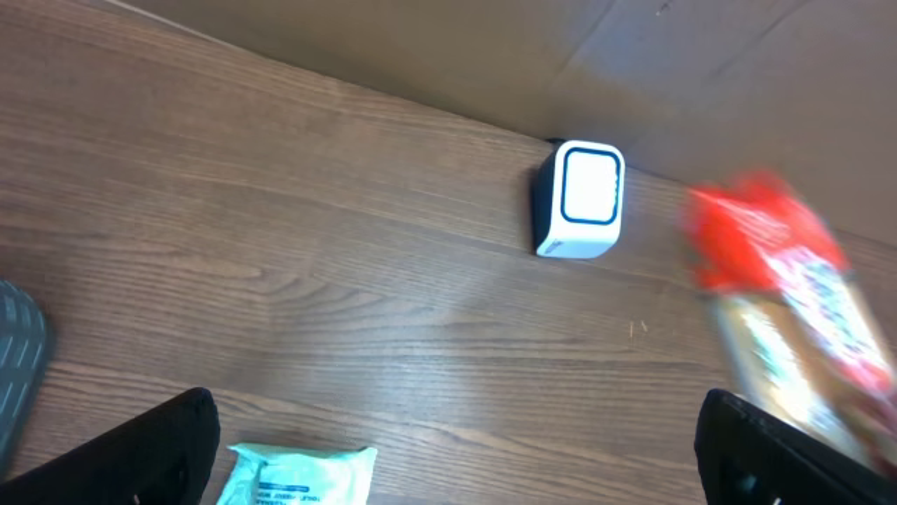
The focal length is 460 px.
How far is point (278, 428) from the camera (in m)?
0.44
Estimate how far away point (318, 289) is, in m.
0.48
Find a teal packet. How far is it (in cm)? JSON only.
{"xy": [282, 476], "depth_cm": 40.4}
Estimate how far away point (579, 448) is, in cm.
50.8
